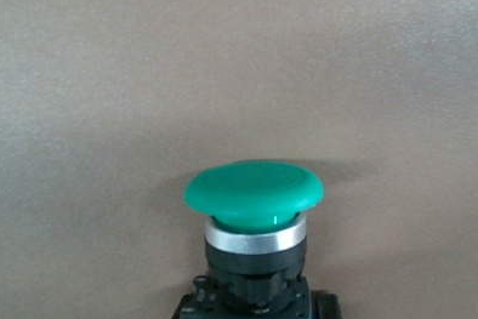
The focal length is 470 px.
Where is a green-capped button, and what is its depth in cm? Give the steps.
Location: (250, 195)
Opposite edges: (185, 197), (322, 197)
Apparent size = 322 - 185 = 137 px
Physical size ≈ 3.8 cm
Depth = focal length × physical size / apparent size = 470 × 3.8 / 137 = 13.0 cm
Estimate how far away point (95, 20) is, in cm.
14.1
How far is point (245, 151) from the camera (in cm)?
14.9
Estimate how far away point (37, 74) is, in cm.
14.3
